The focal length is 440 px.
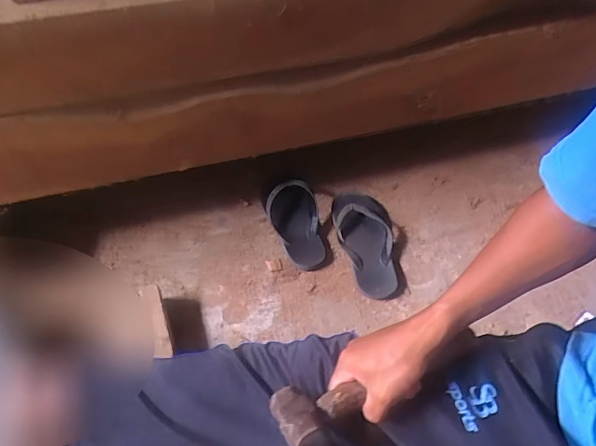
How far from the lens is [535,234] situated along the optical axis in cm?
43.0

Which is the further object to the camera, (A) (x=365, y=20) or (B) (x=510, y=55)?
(B) (x=510, y=55)

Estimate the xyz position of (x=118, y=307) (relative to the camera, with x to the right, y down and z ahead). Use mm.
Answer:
(-290, 136, 715)

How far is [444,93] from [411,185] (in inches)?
8.34

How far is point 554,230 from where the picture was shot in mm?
425

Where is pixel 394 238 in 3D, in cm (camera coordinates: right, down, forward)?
(19.8, 3.1, 90.7)

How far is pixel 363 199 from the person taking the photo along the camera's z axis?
94.8 cm

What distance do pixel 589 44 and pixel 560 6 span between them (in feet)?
0.387

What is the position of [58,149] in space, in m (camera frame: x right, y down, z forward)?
(-0.390, -0.119, 0.722)

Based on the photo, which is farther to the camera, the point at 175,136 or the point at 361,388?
the point at 175,136

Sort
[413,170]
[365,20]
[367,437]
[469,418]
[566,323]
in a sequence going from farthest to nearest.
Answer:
[413,170] > [566,323] > [365,20] > [367,437] > [469,418]

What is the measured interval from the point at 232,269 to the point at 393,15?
1.731 ft

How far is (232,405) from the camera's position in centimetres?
55.8

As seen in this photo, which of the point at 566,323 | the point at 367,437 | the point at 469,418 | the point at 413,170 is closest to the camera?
the point at 469,418

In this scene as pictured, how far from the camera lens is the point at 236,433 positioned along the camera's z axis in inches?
21.72

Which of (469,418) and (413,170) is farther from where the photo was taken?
(413,170)

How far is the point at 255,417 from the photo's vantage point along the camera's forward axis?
0.545 meters

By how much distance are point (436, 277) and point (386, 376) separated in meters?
0.448

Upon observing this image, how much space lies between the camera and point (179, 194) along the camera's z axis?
3.201ft

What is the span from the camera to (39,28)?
1.951 feet

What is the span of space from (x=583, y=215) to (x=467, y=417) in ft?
0.747

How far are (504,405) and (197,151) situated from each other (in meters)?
0.605

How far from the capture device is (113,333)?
2.233 ft
